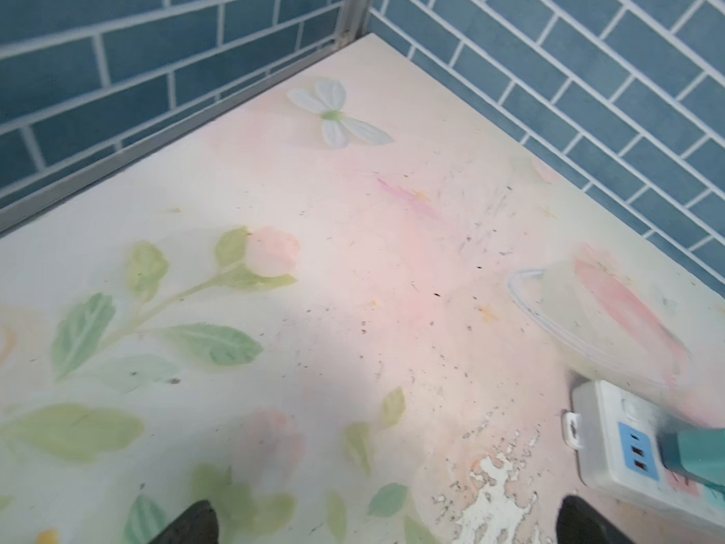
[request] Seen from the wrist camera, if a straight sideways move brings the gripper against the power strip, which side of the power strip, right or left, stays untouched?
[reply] right
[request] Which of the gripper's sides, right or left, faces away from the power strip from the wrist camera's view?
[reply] left
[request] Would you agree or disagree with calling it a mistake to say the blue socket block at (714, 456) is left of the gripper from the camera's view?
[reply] agree
